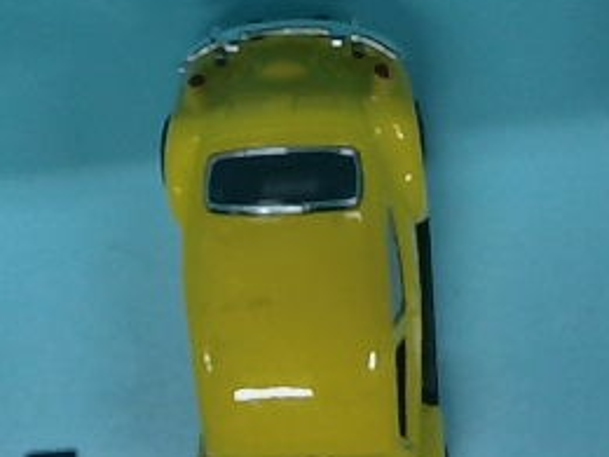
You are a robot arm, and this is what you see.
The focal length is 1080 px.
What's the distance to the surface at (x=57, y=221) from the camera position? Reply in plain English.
The camera is 22 cm from the surface at (x=57, y=221).

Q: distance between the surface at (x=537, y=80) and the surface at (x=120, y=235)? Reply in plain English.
The distance is about 9 cm.

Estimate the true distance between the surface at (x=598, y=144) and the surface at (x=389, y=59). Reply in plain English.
Roughly 5 cm in a straight line.

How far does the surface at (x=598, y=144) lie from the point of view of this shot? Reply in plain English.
20 cm.

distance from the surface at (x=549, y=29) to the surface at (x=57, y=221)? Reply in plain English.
Around 10 cm.

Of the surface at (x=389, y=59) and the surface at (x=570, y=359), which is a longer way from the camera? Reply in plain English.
My answer is the surface at (x=570, y=359).

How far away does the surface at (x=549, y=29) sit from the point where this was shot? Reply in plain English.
Approximately 20 cm.

